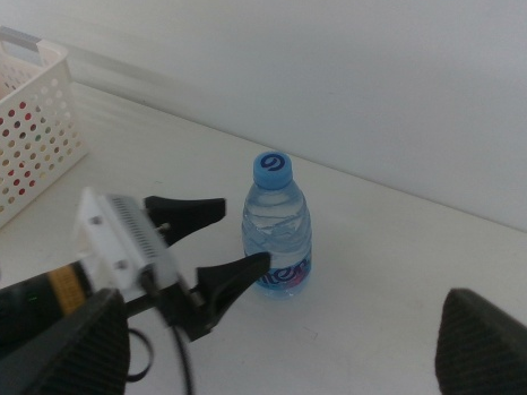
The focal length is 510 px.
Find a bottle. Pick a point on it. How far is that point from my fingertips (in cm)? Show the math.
Where the fingertips would meet: pixel (284, 327), depth ≈ 11.9 cm
Bottle: pixel (276, 228), depth ≈ 42.8 cm
Forward = object depth − fingertip depth = 42.8 − 11.9 = 30.9 cm
Right of the fingertips ≈ 1.1 cm
Down from the fingertips ≈ 0.0 cm
Straight-line distance = √(forward² + right² + down²) = √(30.9² + 1.1² + 0.0²) = 30.9 cm
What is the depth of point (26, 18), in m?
0.80
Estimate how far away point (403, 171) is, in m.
0.59
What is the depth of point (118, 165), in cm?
67.9
